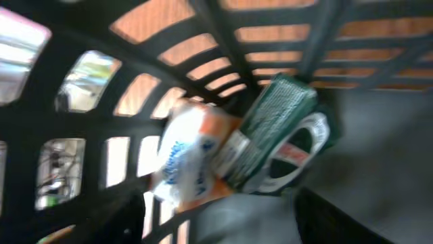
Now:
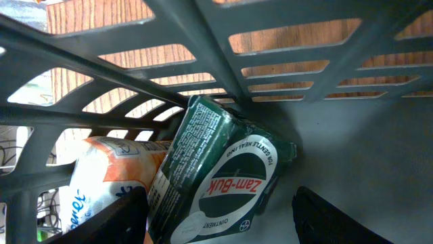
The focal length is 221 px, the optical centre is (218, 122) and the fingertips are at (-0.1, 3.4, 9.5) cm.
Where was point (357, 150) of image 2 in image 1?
[400, 142]
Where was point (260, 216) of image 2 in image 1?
[294, 188]
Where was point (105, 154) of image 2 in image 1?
[201, 109]
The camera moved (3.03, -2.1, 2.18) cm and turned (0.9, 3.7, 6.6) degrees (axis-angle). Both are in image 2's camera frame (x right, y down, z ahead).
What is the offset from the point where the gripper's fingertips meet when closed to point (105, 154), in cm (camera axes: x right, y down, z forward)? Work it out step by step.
Same point in image 1: (201, 109)
Lens distortion: small
Without the rotation = (201, 109) rotated by (-0.9, -3.7, -6.6) degrees = (185, 115)
Shift in x = 185 - 105 = 80 px
Pixels from centre = 185 - 218 = -33 px
Depth = (focal length * move right - pixels from centre * move ahead) / shift = (221 * 3.03 - (-33) * 2.18) / 80 = (669.63 - (-71.94)) / 80 = 741.57 / 80 = 9.3 cm
Right of the camera = (x - centre x) * depth / focal length = (105 - 218) * 9.3 / 221 = -4.8 cm
Down from the camera = (y - centre y) * depth / focal length = (154 - 122) * 9.3 / 221 = 1.3 cm
From the fingertips = (right, down, depth) - fingertips = (-4.8, 1.3, 9.3) - (-0.1, 3.4, 9.5) = (-4.7, -2.1, -0.2) cm
Would the fingertips close on that exact spot? no
